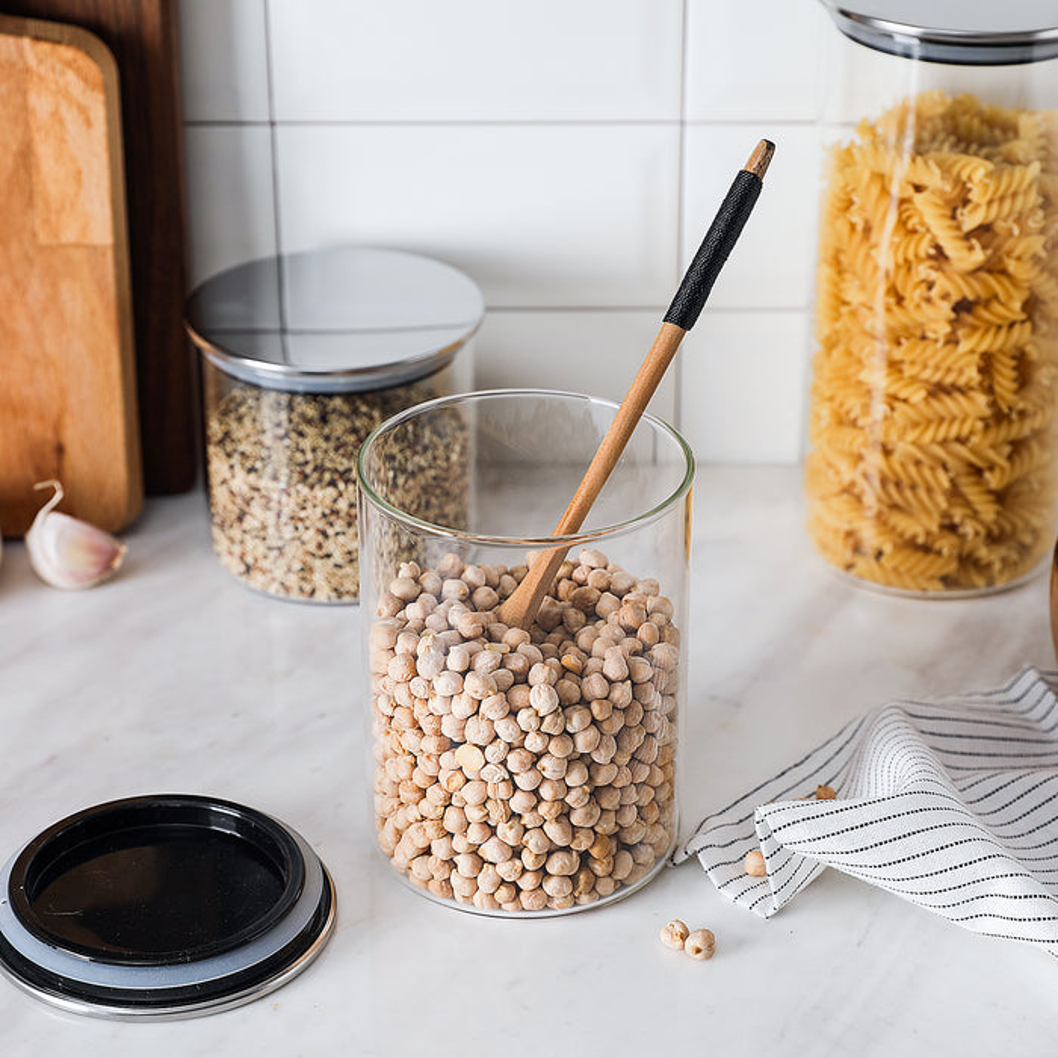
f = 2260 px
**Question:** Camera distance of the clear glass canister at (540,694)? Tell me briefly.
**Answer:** The camera is separated from the clear glass canister at (540,694) by 69.8 cm.

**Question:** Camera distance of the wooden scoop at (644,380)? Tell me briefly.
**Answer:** The camera is separated from the wooden scoop at (644,380) by 71.4 cm.

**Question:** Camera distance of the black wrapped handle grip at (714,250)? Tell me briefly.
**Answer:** The camera is separated from the black wrapped handle grip at (714,250) by 69.8 cm.

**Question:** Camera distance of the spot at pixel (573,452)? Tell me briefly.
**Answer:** The camera is separated from the spot at pixel (573,452) by 78.6 cm.

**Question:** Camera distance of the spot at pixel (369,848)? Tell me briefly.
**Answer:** The camera is separated from the spot at pixel (369,848) by 77.2 cm.

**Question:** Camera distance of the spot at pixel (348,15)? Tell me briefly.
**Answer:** The camera is separated from the spot at pixel (348,15) by 91.7 cm.

